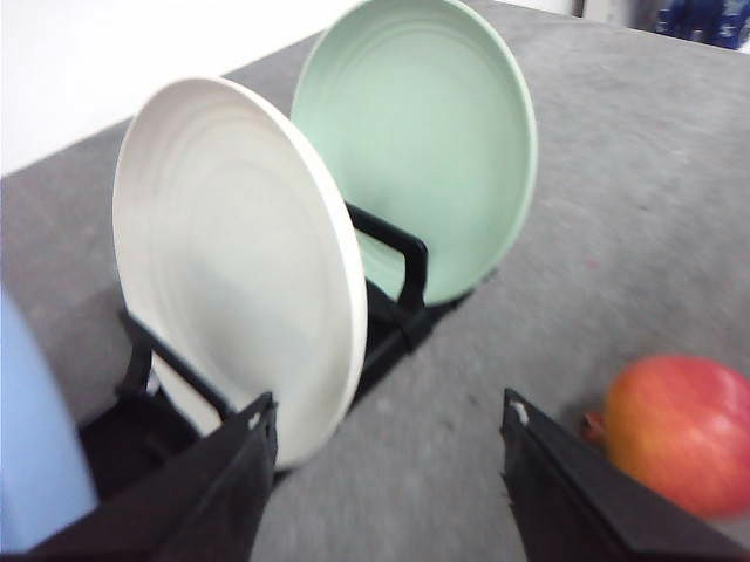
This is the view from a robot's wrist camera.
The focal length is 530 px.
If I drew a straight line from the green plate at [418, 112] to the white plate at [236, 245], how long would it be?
about 15.9 cm

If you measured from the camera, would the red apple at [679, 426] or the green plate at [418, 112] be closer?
the red apple

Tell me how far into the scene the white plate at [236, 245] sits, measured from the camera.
about 31.2 cm

